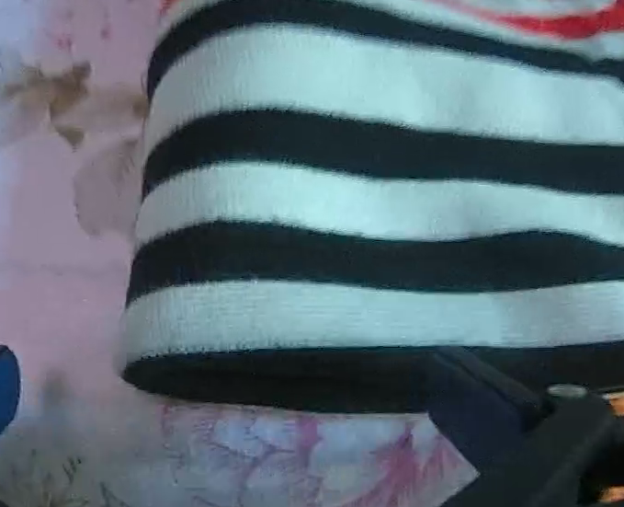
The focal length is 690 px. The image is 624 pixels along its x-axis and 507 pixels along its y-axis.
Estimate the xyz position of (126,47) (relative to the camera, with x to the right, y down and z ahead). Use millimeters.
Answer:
(-77, -86, 269)

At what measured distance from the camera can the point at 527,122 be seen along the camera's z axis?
0.679 feet

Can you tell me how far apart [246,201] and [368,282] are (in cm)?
3.6

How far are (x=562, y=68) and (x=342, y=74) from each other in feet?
0.288

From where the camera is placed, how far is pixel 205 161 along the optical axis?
0.172m

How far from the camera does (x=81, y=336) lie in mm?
197

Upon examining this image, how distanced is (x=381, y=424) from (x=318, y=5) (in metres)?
0.127

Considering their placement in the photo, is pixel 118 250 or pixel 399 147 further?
pixel 118 250

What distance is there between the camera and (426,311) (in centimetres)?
17.4

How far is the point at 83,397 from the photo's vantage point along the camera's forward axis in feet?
0.611

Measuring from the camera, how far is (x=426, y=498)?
0.185 m

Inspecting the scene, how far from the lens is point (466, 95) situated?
0.205 meters

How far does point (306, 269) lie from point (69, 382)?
8.0 centimetres

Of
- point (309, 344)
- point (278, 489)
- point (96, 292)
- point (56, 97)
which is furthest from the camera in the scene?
point (56, 97)

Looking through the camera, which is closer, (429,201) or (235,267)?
(235,267)

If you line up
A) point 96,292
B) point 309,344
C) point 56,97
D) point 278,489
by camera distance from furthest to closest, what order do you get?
point 56,97 → point 96,292 → point 278,489 → point 309,344

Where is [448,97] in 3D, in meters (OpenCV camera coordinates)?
(0.042, -0.047, 0.202)

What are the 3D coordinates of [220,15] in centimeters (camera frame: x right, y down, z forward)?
(-2.7, -7.1, 19.5)

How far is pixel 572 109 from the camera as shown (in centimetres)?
21.4

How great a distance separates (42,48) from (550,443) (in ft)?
0.838

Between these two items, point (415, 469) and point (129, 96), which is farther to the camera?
point (129, 96)

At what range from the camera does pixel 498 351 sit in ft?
0.579

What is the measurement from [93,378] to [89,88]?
0.397ft
